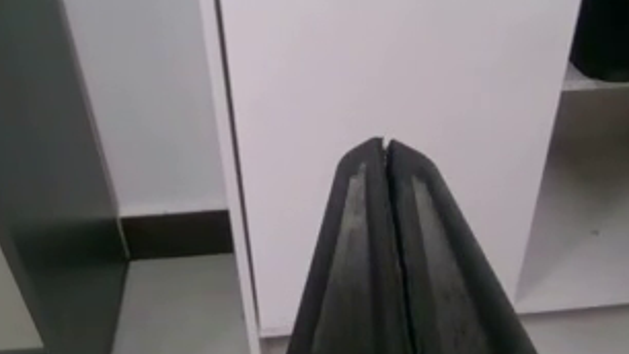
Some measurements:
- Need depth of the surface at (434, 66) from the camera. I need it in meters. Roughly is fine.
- 0.49 m
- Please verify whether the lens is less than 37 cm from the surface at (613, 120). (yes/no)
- no
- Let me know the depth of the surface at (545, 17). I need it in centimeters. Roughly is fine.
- 47 cm
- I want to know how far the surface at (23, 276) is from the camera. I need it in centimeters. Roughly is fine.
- 58 cm
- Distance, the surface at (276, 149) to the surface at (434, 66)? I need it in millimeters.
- 134 mm
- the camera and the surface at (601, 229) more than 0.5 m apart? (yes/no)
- yes
